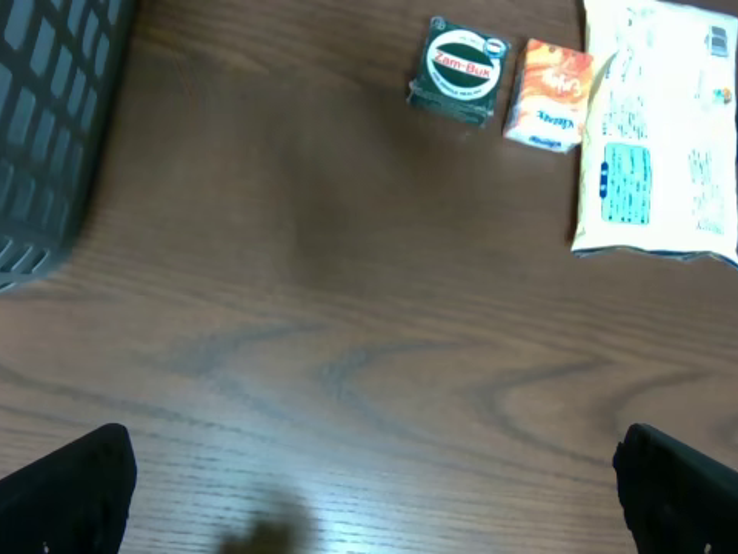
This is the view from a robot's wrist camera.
**Would the barcode mostly fit inside a crop of the image's right half?**
Yes

**To make the green packet seen at (454,86) bump the barcode by a sideways shove, should the shove go rightward or leftward, as the camera sees it?**
Rightward

